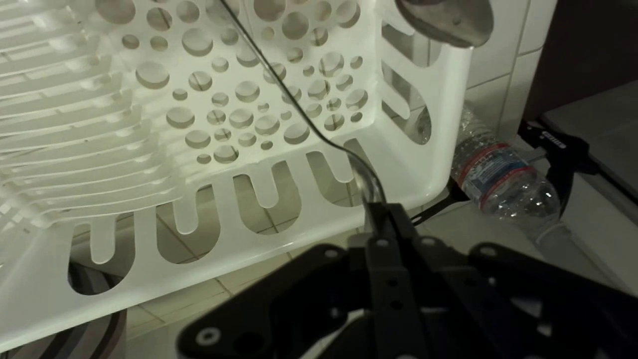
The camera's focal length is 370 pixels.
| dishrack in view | Yes |
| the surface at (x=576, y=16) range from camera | 168.0 cm |
